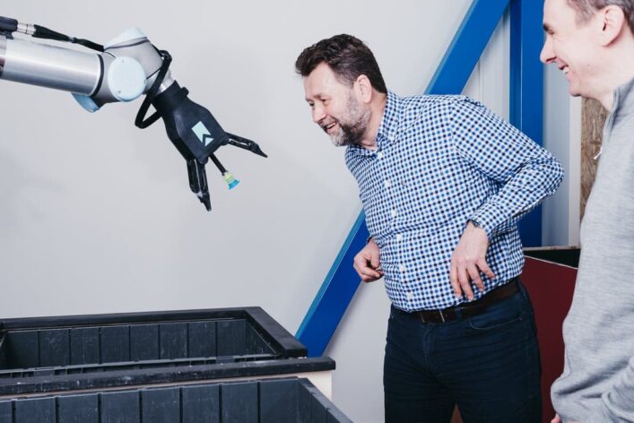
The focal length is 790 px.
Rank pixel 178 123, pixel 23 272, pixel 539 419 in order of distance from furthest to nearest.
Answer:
pixel 23 272, pixel 539 419, pixel 178 123

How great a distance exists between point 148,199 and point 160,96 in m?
1.92

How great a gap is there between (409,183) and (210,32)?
1628 millimetres

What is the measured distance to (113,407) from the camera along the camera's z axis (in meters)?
1.47

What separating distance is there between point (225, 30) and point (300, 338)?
52.2 inches

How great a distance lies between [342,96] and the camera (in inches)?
79.3

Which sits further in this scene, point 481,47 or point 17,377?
point 481,47

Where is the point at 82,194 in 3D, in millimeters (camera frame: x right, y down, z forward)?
(-952, -71, 3187)

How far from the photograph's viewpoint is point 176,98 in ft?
4.53

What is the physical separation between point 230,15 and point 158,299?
4.01 ft

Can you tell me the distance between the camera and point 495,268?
1.90 metres

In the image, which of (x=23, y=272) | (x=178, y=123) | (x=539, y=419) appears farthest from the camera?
(x=23, y=272)

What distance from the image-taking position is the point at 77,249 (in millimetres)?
3198

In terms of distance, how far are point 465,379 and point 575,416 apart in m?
0.72

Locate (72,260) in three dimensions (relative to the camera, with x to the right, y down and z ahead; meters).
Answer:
(-0.99, 0.20, 3.20)

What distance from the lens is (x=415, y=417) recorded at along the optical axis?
1.99 metres

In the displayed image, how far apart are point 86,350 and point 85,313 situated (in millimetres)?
1293

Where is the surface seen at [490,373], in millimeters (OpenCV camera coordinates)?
(400, 374, 1850)

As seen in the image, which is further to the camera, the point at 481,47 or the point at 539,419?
the point at 481,47

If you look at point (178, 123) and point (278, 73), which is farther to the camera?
point (278, 73)

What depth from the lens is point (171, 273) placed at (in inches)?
130

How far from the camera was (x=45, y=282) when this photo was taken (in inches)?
125

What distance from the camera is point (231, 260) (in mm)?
3358
